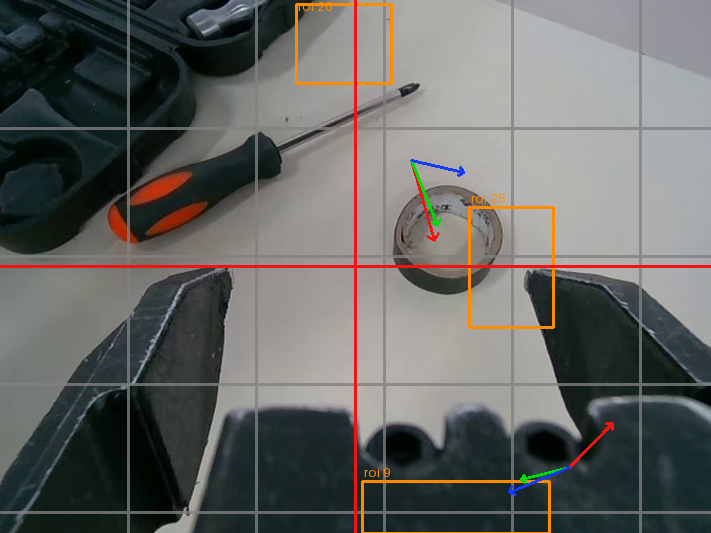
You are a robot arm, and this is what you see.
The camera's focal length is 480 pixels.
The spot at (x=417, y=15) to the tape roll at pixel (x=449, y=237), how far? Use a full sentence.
The distance separating the spot at (x=417, y=15) and the tape roll at pixel (x=449, y=237) is roughly 171 mm.

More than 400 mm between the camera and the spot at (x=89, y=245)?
No.

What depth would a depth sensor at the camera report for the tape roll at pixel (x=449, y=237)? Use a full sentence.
In camera coordinates, the tape roll at pixel (x=449, y=237) has a depth of 247 mm.

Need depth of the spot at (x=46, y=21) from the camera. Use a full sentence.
Looking through the camera, the spot at (x=46, y=21) is about 292 mm away.

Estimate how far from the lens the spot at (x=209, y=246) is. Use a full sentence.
From the viewpoint of this photo, the spot at (x=209, y=246) is 247 mm away.

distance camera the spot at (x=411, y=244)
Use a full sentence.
The spot at (x=411, y=244) sits 242 mm from the camera.

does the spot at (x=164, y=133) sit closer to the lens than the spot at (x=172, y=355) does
No.

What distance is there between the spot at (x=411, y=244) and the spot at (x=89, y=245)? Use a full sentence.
Measured in 3D, the distance from the spot at (x=411, y=244) to the spot at (x=89, y=245) is 164 mm.

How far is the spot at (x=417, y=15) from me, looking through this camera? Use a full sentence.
The spot at (x=417, y=15) appears at a camera distance of 325 mm.

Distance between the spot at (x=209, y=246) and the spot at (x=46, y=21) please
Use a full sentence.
The spot at (x=46, y=21) lies at a distance from the spot at (x=209, y=246) of about 184 mm.

